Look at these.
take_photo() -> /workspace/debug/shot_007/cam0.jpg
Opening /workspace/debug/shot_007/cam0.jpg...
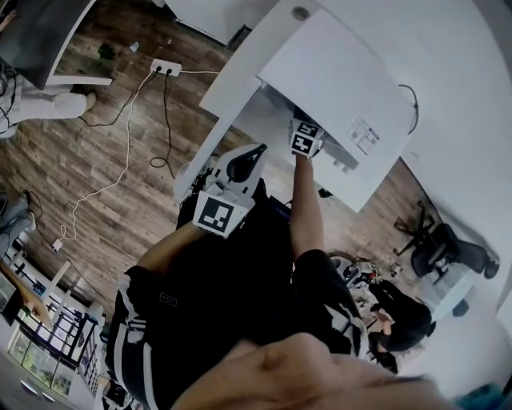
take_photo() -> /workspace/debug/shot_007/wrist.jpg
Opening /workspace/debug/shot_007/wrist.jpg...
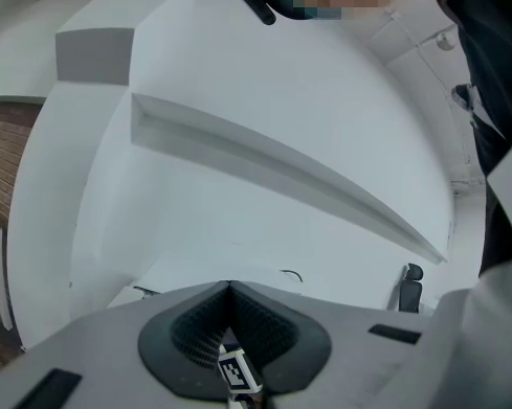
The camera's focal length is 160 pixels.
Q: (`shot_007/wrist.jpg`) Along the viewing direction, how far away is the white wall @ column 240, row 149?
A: 69.2cm
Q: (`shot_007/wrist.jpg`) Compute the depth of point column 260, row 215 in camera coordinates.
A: 71.7cm
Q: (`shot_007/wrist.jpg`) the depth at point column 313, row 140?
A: 61.2cm
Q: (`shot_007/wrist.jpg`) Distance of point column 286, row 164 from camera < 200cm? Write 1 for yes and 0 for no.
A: 1
